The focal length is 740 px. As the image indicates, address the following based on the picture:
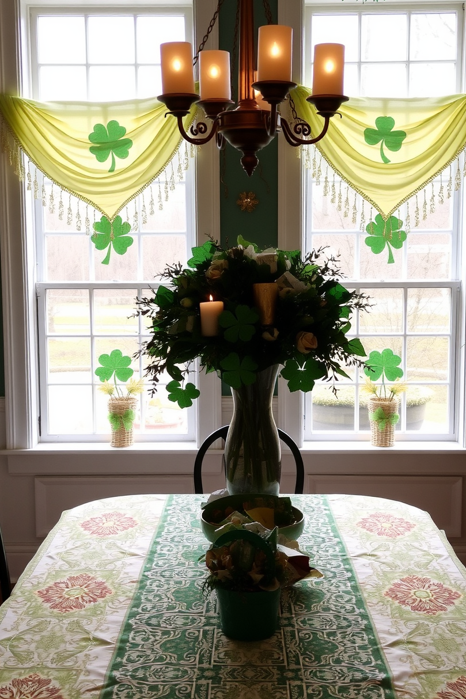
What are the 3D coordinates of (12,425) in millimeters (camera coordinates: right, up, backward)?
(-1057, -366, -3571)

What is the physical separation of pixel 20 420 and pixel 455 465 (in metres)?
2.11

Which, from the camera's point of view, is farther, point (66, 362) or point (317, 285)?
point (66, 362)

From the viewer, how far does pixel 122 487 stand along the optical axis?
11.8ft

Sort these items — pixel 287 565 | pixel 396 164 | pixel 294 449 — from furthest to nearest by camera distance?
1. pixel 396 164
2. pixel 294 449
3. pixel 287 565

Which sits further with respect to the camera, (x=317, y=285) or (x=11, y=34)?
(x=11, y=34)

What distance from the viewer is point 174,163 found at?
346cm

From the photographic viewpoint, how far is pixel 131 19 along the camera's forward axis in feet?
11.4

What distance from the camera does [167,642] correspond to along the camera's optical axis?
148 cm

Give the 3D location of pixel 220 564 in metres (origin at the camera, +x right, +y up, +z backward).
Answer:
(-0.02, -0.42, -1.44)

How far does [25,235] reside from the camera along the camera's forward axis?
3487mm

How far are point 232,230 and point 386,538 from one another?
186 centimetres

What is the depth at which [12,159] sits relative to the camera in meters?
3.40

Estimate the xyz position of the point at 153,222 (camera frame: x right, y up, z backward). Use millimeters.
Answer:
(-390, 625, -3622)

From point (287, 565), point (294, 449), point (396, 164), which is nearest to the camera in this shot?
point (287, 565)

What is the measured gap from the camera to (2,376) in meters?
3.59

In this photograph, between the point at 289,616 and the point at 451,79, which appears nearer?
the point at 289,616

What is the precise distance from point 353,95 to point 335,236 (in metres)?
0.67

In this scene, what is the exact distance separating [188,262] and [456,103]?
2138 millimetres

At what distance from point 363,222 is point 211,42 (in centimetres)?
107

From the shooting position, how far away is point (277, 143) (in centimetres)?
341

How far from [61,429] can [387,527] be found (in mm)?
2110

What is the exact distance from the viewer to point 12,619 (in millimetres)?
1593
